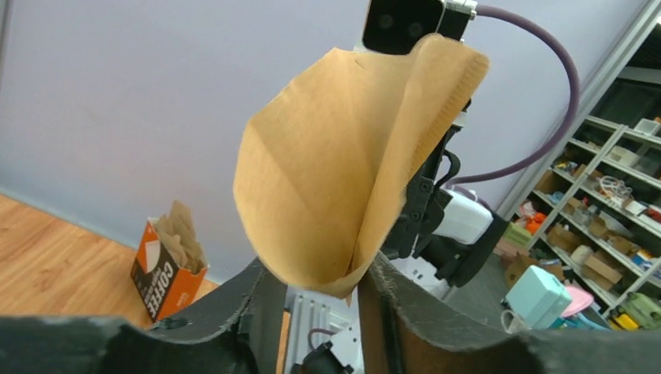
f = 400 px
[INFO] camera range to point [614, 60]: 0.715 m.
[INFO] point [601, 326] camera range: 3.491 m.
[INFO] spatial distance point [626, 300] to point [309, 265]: 4.806 m.
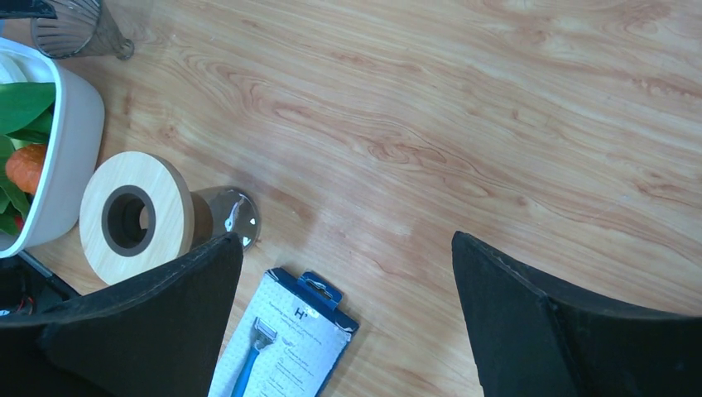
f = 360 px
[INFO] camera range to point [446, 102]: 0.359 m.
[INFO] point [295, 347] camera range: 0.366 m.
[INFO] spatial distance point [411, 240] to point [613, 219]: 0.179 m.
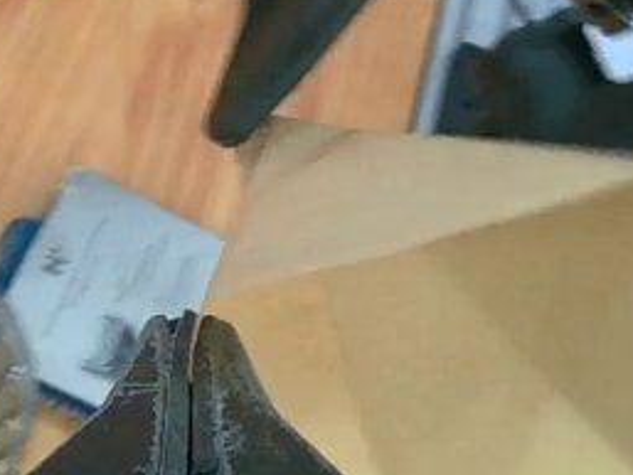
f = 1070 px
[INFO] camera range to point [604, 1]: 0.256 m.
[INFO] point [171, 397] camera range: 0.110 m.
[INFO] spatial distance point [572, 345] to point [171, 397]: 0.076 m.
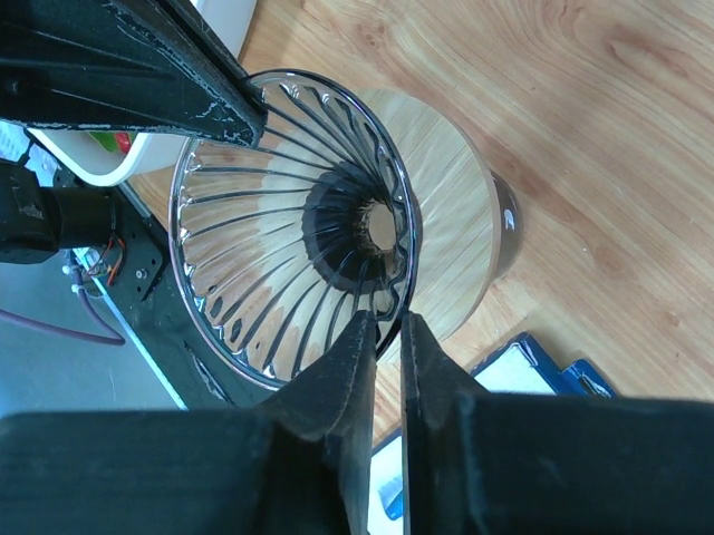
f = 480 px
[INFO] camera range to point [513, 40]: 0.299 m.
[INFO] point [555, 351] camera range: 0.307 m.
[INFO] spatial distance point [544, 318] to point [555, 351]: 0.023 m.
